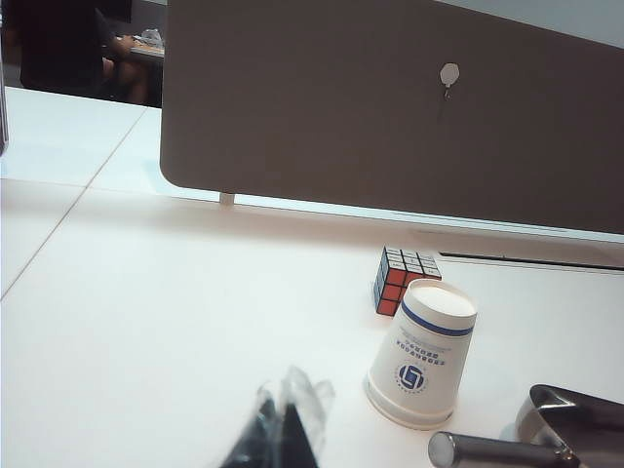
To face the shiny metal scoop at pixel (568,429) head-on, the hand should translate 0.198 metres right and 0.215 metres down.
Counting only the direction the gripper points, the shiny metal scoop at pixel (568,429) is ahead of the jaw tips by 0.162 metres.
